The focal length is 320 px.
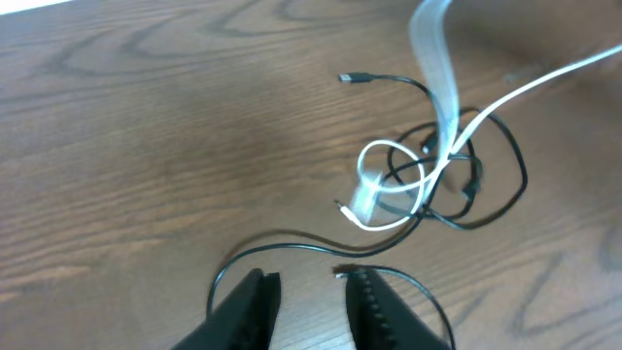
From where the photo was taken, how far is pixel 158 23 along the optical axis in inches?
16.19

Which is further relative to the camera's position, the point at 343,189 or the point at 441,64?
the point at 441,64

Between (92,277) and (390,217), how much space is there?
31.1cm

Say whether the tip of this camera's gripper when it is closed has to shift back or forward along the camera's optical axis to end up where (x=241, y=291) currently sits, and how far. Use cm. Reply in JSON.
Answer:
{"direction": "back", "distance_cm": 1.8}

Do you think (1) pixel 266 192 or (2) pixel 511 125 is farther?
(2) pixel 511 125

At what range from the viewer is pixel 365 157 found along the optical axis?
1.235 feet

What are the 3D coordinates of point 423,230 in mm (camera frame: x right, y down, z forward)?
(123, 62, 353)

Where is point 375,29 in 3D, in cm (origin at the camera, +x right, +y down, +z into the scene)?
(8.7, -20.4, 44.2)

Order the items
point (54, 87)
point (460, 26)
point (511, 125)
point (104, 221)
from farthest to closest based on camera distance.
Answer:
point (460, 26)
point (511, 125)
point (54, 87)
point (104, 221)

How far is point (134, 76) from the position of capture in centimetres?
38.3

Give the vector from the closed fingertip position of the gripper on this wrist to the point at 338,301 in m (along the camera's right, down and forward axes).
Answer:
(0.027, 0.095, 0.225)

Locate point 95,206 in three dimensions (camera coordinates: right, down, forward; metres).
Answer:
(-0.229, 0.033, 0.328)

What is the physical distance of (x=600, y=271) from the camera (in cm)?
35.7

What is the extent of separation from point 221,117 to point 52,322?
0.259 metres

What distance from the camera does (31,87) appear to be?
36.6 centimetres

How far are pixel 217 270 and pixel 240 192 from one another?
0.084 m

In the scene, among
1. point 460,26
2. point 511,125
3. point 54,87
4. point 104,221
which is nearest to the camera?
point 104,221

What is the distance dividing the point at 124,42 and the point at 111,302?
12.23 inches

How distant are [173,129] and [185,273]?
163 mm

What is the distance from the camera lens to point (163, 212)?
33.3 centimetres

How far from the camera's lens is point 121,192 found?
0.336 m

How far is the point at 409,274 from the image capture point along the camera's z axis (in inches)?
13.23

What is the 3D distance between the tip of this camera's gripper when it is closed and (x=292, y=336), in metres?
0.245

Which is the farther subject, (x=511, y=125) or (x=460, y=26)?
(x=460, y=26)

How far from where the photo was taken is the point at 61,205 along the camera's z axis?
1.068ft

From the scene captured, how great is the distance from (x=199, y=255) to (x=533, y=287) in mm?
361

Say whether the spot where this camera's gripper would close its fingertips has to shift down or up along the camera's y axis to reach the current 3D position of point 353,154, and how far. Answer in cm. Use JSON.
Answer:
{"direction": "up", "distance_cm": 5.9}
